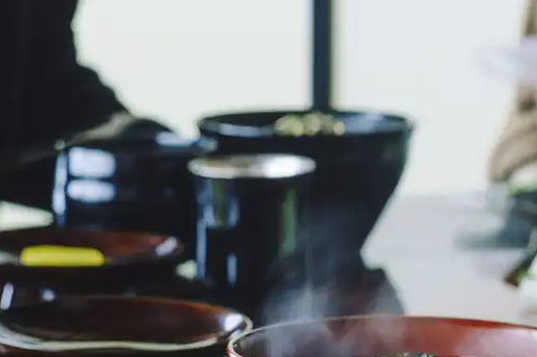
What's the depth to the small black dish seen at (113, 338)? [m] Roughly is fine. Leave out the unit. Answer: 0.8
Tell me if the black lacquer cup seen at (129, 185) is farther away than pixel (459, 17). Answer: No
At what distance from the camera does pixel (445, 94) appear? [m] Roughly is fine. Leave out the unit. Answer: 1.9
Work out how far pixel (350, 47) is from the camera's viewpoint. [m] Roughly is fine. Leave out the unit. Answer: 1.9
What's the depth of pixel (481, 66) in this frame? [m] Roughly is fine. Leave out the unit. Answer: 1.8
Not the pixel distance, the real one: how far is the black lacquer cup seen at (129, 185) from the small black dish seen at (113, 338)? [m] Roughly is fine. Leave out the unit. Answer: 0.2
